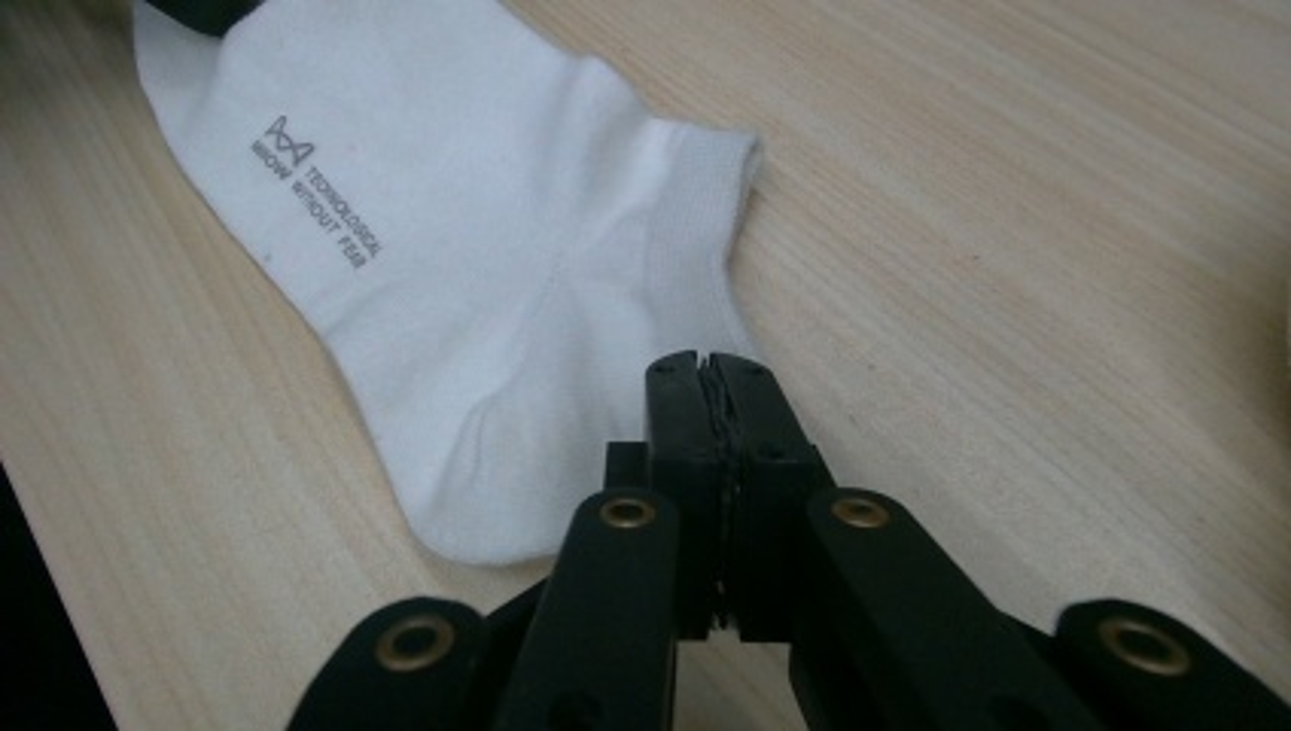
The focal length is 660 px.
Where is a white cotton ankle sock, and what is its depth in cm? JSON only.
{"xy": [485, 220], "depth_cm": 13.5}
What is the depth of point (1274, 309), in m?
0.12
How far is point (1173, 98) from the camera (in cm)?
13.6
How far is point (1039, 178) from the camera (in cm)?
13.1
